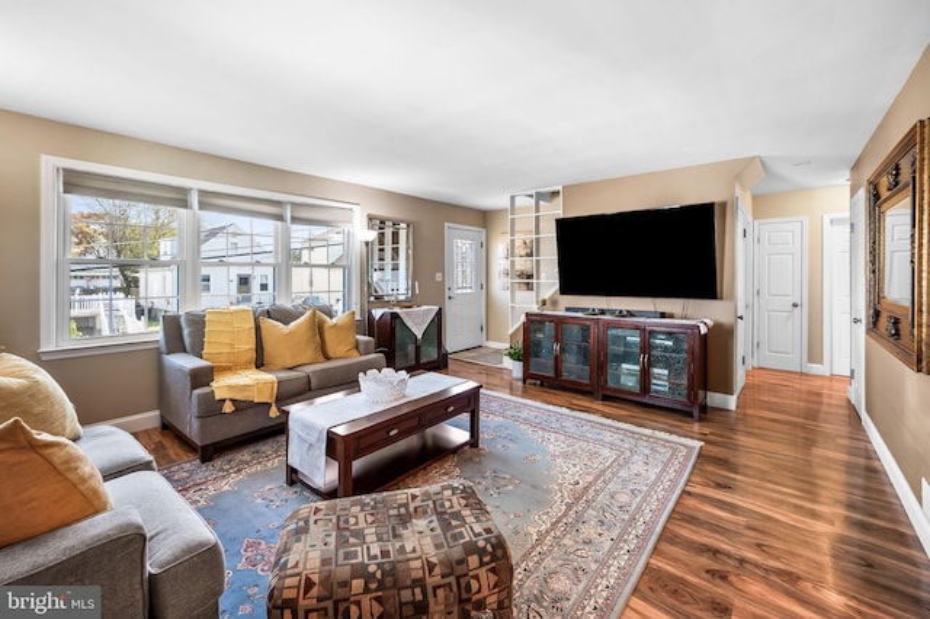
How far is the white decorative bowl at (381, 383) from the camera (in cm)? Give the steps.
Edges: (358, 381), (409, 381)
True span ≈ 31.4 cm
Span in the image = 409 - 358 = 51 px
Focal length ≈ 420 px
Distance = focal length · true span / span in the image = 420 · 31.4 / 51 = 258.6 cm
